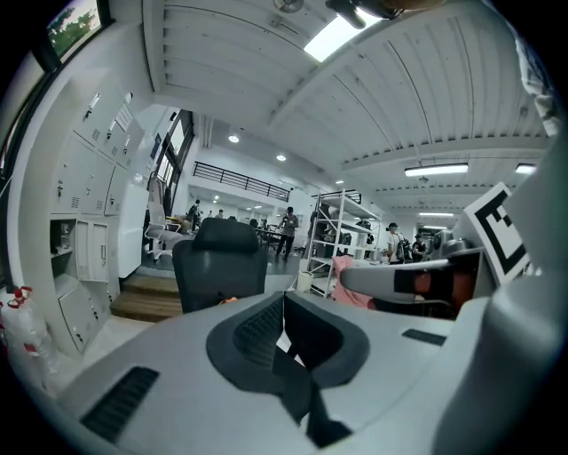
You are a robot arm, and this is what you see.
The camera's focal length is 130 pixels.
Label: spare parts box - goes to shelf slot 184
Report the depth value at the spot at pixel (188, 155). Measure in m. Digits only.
4.65
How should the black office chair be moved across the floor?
Push it gently by its backrest
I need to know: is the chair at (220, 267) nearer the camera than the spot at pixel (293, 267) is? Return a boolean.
true
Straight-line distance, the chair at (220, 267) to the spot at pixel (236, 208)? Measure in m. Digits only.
5.47
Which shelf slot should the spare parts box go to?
Slot 184
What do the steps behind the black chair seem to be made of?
Wood
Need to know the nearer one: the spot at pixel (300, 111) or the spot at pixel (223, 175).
spot at pixel (300, 111)
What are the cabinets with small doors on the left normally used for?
Storing belongings
